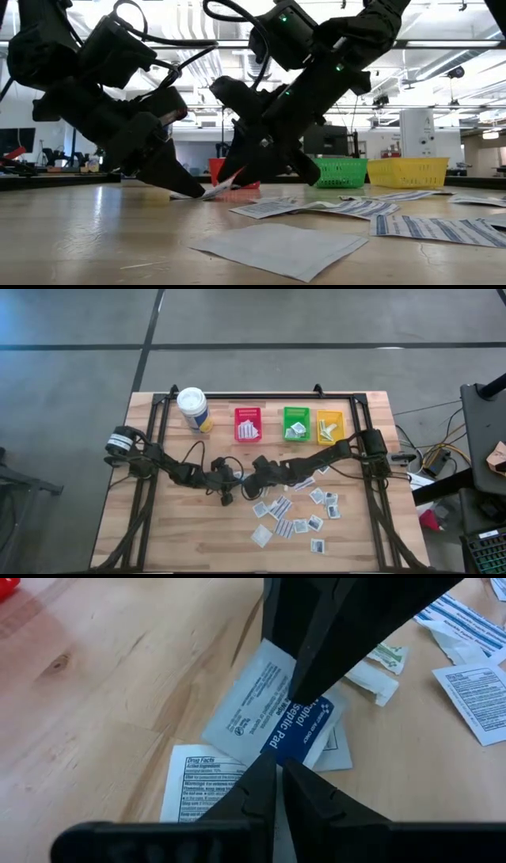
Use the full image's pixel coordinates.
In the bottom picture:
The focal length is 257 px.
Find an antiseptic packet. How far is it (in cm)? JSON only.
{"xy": [294, 728], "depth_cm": 11.2}
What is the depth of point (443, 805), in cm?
11.0
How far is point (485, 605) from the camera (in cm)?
20.3
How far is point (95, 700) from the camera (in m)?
0.121
